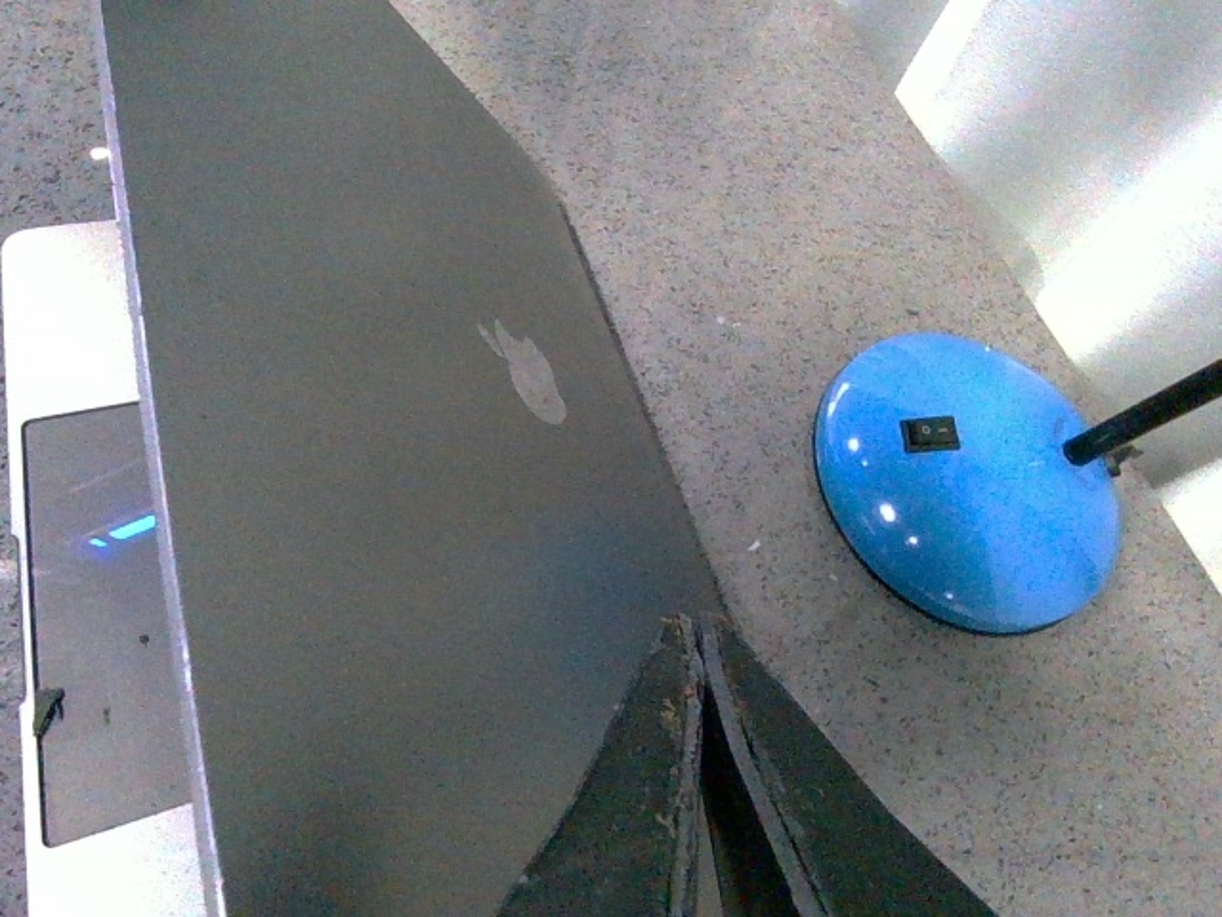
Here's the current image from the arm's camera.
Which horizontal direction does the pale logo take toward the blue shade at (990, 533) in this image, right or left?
right
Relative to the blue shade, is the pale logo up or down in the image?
up
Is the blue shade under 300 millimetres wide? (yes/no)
Yes
